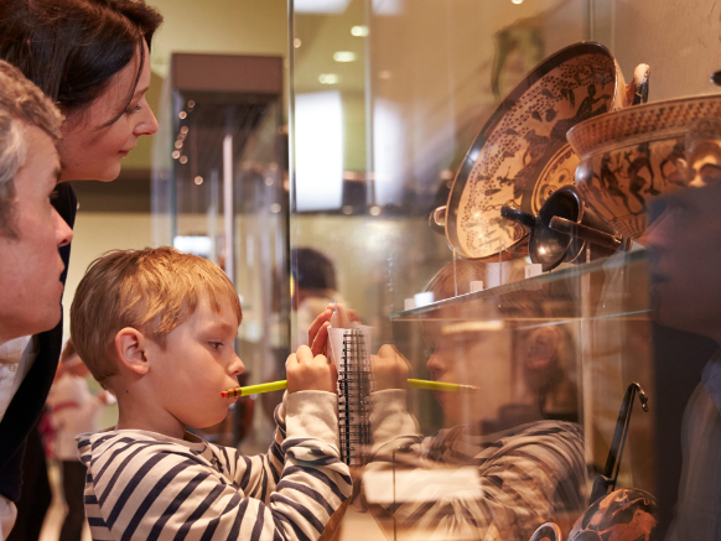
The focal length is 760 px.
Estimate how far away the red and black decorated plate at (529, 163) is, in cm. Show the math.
Edge pixels: (605, 47), (456, 252)
True size: about 31.4 cm
Apparent size = sqrt((605 - 456)^2 + (252 - 47)^2) = 253 px
Distance from the camera = focal length * true size / apparent size = 760 * 31.4 / 253 = 94.3 cm
